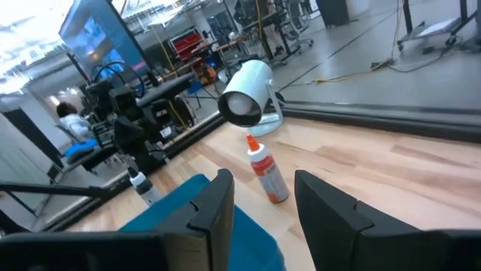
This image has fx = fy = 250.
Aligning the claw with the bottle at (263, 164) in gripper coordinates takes 2 cm right and 11 cm down.
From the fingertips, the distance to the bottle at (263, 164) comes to 25 cm.
